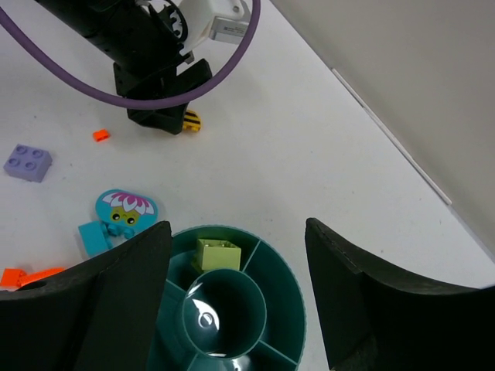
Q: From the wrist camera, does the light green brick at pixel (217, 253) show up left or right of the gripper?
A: left
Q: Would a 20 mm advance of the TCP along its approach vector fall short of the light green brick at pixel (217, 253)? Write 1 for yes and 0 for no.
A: 1
